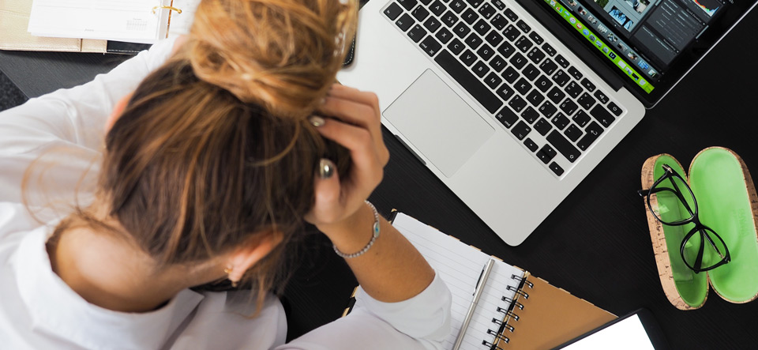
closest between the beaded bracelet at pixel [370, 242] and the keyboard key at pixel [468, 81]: The beaded bracelet.
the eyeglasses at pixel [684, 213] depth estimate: 677 millimeters.
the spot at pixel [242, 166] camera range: 375 millimeters.
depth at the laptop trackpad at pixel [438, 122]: 693 millimeters.
